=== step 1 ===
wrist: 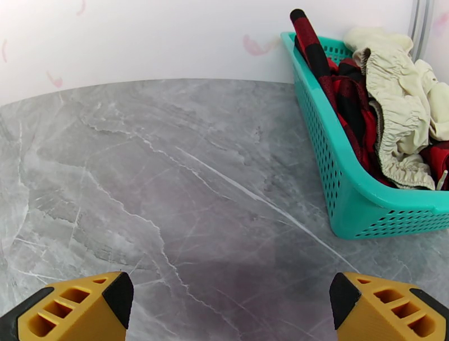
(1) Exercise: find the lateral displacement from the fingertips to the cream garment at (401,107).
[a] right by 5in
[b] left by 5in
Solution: a
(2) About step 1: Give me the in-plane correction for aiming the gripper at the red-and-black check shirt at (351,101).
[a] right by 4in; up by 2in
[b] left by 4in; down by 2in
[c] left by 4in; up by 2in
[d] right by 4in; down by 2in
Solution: a
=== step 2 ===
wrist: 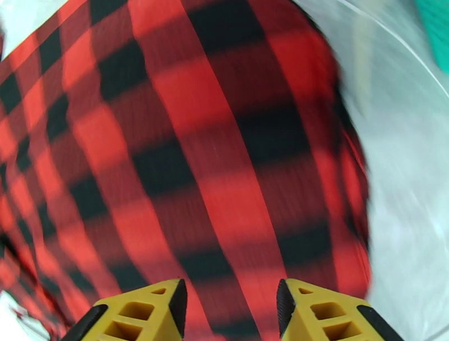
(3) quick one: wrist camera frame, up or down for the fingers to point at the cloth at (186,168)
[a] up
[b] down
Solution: a
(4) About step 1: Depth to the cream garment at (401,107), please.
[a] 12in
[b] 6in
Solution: b
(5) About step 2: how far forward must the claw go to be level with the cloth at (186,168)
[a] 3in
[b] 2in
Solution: a
